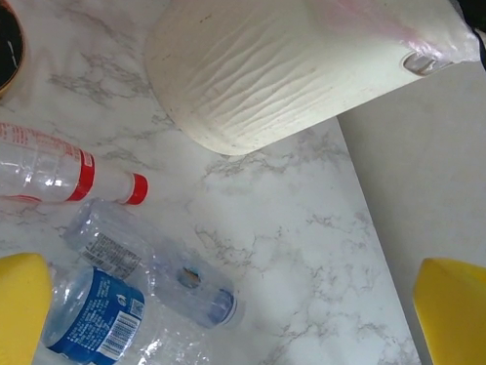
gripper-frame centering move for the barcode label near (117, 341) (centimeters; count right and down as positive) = [-8.0, 17.0]
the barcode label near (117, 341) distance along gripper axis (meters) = 0.097
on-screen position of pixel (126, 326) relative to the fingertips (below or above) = below
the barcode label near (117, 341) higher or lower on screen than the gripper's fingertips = lower
